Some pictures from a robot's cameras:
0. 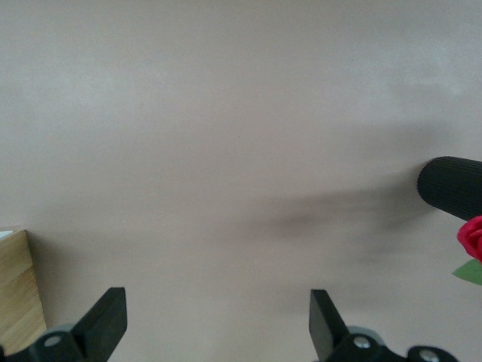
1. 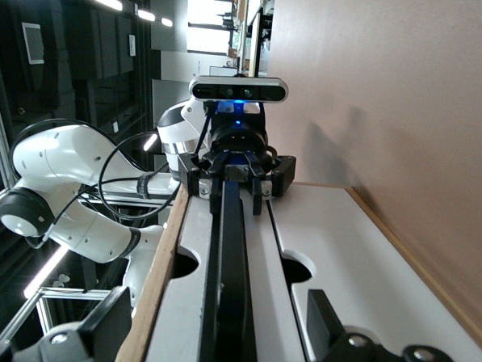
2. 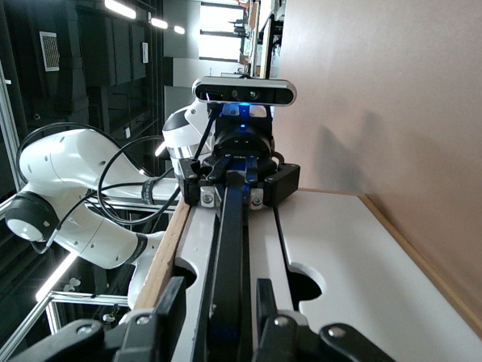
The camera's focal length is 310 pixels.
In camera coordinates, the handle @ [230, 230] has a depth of 19.3 cm.
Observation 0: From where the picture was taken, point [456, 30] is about 52.4 cm away.
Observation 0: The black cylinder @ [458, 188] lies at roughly 46.5 cm from the camera.
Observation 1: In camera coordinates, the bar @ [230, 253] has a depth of 17.1 cm.
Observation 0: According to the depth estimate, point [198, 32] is 52.8 cm from the camera.
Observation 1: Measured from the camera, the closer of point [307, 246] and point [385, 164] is point [307, 246].
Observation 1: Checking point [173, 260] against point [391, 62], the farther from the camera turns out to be point [391, 62].
